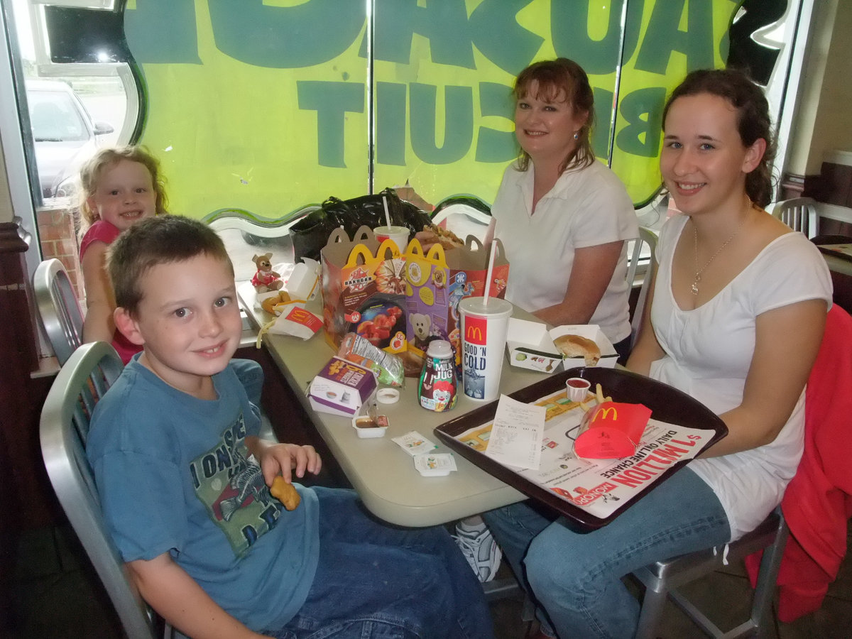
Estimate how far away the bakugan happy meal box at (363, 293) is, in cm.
135.6
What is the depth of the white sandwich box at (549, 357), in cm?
136.7
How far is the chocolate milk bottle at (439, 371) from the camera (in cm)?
115.4
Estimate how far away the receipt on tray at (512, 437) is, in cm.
106.0
